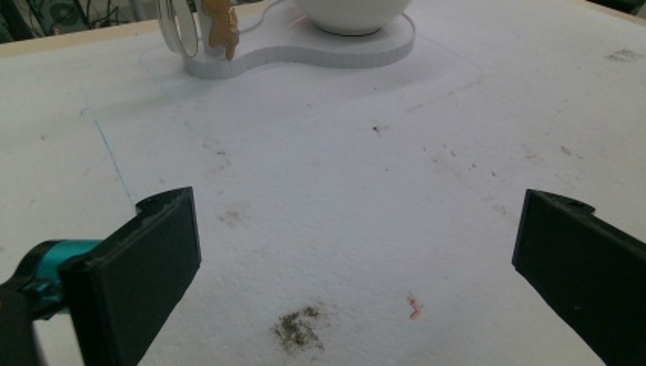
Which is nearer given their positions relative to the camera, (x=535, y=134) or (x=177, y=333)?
(x=177, y=333)

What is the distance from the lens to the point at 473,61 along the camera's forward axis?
1.132 ft

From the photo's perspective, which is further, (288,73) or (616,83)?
(616,83)

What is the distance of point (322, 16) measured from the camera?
310 millimetres

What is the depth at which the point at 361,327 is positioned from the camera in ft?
0.492

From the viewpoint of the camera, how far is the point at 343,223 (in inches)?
7.45

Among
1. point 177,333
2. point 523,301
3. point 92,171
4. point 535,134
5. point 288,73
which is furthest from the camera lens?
point 288,73

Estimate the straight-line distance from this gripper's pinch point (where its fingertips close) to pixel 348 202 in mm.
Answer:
87

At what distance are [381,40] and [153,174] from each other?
25.1cm

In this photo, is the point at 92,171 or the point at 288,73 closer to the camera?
the point at 92,171

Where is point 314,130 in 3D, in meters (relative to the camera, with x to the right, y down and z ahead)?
(-0.006, -0.039, 0.246)

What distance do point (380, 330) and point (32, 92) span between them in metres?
0.306

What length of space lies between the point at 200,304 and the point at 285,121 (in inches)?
5.74

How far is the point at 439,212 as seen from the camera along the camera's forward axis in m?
0.200

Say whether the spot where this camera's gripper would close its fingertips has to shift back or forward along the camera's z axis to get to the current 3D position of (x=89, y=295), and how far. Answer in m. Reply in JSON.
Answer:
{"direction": "back", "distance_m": 0.060}

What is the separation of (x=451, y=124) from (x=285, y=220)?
6.31 inches

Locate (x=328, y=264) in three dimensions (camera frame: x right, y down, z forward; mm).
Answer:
(3, 42, 170)

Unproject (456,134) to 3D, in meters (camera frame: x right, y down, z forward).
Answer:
(0.103, -0.037, 0.254)

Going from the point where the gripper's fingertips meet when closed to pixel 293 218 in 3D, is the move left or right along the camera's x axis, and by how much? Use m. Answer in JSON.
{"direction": "left", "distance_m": 0.027}

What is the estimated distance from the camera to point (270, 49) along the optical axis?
0.305 meters

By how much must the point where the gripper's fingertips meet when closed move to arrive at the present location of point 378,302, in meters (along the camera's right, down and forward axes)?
(0.017, 0.050, 0.045)

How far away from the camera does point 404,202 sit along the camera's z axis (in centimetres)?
20.3

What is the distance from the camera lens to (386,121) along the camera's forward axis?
260 millimetres

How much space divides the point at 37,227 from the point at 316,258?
14.8 centimetres

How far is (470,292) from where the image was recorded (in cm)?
16.5

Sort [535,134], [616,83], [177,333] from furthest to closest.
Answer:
[616,83] → [535,134] → [177,333]

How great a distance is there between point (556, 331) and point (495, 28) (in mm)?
388
